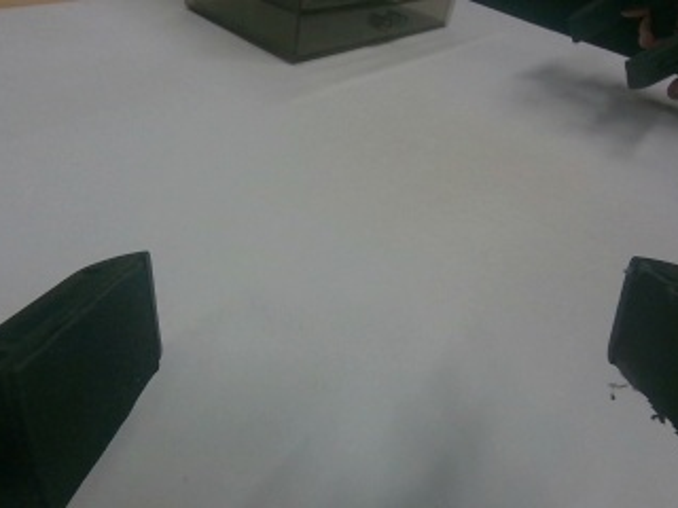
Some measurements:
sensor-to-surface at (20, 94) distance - 9.9 inches
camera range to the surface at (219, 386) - 5.7 inches
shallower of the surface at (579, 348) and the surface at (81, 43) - The surface at (579, 348)
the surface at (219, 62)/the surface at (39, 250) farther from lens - The surface at (219, 62)
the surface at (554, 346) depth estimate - 7.2 inches
